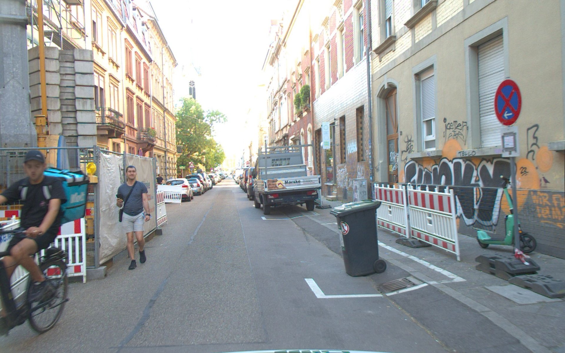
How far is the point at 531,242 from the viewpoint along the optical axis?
24.4 ft

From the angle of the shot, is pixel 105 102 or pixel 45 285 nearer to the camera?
pixel 45 285

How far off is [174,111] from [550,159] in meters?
57.0

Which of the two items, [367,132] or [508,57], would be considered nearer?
[508,57]

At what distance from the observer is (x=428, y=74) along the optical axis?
12.3 meters

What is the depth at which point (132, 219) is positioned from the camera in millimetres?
8228

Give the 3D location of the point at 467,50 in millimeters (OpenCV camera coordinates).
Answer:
(3790, -2462, 9989)

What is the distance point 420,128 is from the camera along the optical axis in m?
12.7

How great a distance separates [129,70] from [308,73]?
13137 millimetres

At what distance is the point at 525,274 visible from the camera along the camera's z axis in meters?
5.72

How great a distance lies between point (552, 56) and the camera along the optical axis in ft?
24.2

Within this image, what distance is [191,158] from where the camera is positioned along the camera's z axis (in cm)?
7688

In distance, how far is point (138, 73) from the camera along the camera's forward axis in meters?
37.5

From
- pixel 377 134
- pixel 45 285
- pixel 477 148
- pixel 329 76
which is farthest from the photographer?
pixel 329 76

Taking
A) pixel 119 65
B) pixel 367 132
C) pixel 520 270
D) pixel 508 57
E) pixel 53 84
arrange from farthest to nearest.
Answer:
pixel 119 65, pixel 367 132, pixel 53 84, pixel 508 57, pixel 520 270

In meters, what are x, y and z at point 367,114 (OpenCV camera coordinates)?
(2.93, -2.06, 17.29)

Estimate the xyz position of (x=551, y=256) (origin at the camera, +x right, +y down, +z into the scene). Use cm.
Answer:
(393, 118, 706)

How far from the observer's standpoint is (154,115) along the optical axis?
44.9m

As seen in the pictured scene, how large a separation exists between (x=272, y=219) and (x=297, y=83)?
66.7ft

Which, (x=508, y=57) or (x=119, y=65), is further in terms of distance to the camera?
(x=119, y=65)

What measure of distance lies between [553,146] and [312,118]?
21607mm

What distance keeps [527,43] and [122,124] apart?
27490mm

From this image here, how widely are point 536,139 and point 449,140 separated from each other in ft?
10.2
